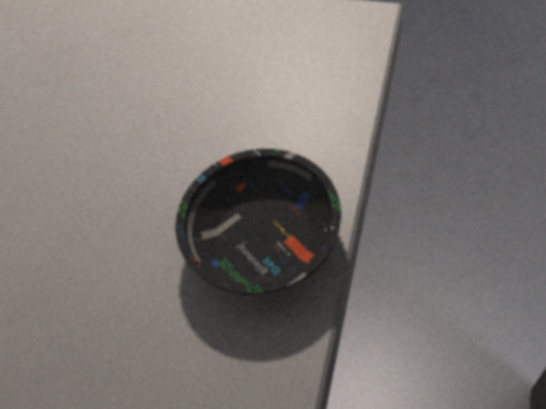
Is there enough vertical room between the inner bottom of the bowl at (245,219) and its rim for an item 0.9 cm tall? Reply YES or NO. YES
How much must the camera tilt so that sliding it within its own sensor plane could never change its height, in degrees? 32
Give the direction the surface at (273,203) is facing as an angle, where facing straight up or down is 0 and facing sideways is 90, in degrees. 0
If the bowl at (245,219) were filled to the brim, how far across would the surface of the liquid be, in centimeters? 7.4
